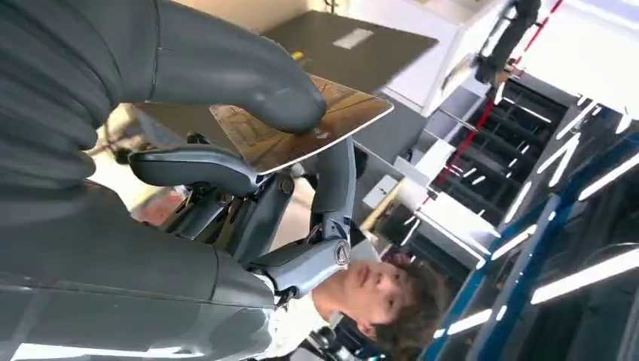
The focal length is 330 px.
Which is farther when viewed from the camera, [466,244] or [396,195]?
[466,244]

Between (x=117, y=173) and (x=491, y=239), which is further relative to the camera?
(x=491, y=239)

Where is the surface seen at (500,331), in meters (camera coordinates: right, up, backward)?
(1.901, -1.567, -3.401)

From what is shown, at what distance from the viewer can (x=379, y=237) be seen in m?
3.10

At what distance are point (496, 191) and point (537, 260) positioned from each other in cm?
177.8

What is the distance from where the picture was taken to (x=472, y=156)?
5598mm

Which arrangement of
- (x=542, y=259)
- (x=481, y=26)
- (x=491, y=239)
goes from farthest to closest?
(x=491, y=239) → (x=542, y=259) → (x=481, y=26)

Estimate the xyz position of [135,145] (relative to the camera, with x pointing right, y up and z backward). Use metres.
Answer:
(-0.266, 0.054, -0.465)

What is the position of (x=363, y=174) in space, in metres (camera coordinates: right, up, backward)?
(0.405, 0.084, -3.061)

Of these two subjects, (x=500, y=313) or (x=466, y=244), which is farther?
(x=466, y=244)

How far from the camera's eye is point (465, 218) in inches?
214.77

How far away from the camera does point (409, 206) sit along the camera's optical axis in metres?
3.17

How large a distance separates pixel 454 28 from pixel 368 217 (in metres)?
2.35

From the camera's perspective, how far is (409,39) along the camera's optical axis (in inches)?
18.48

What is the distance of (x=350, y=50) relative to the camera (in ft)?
1.52

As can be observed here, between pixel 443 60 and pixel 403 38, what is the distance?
7.11 inches

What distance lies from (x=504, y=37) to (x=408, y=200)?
250.2 cm

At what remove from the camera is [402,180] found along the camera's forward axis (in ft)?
9.58

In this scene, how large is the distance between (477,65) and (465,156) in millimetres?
5284

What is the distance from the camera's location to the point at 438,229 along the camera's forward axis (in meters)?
5.52

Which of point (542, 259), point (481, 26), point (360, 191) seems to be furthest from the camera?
point (542, 259)

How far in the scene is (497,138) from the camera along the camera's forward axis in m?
5.48

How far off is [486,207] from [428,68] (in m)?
5.63
